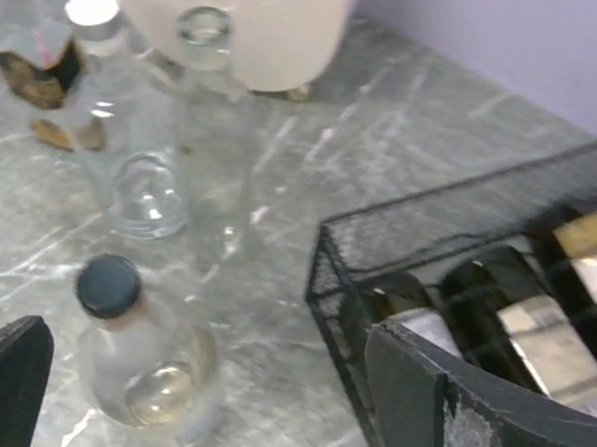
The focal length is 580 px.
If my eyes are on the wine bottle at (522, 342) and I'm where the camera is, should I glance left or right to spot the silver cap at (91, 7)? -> left
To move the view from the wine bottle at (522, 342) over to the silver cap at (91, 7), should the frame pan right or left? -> left
